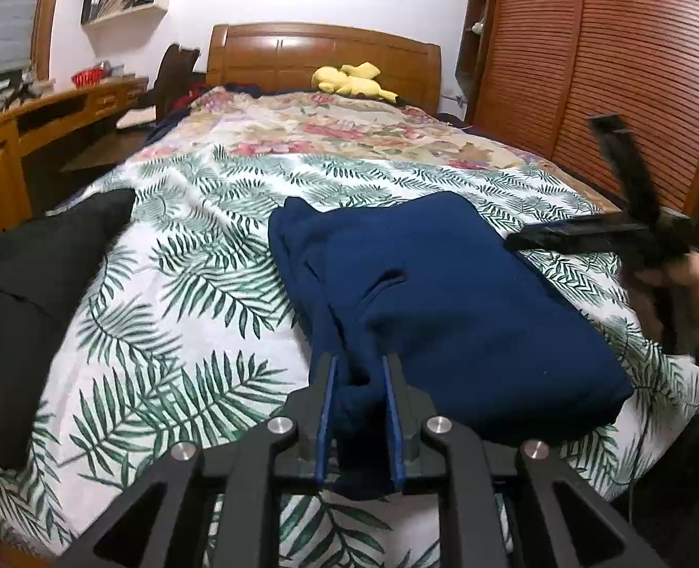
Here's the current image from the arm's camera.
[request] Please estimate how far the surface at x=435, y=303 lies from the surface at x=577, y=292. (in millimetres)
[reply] About 310 millimetres
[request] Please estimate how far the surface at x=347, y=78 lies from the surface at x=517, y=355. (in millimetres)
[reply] About 1801 millimetres
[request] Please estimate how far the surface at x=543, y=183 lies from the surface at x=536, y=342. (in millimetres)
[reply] About 778 millimetres
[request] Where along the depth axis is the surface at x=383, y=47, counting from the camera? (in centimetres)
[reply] About 158.2 centimetres
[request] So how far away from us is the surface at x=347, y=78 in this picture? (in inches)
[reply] About 59.4 inches
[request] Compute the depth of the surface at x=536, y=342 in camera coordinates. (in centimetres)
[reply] About 15.1 centimetres
